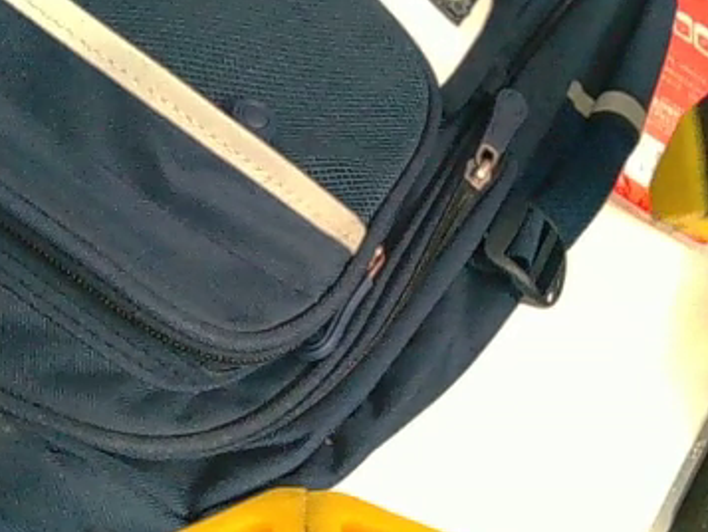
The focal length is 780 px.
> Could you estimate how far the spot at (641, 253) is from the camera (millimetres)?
380 mm
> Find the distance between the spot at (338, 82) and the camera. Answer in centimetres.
23 cm
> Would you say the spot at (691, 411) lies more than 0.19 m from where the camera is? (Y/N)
Y
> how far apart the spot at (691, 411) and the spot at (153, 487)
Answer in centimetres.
26 cm
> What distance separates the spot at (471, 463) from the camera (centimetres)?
31 cm
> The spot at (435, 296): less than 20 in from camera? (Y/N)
Y
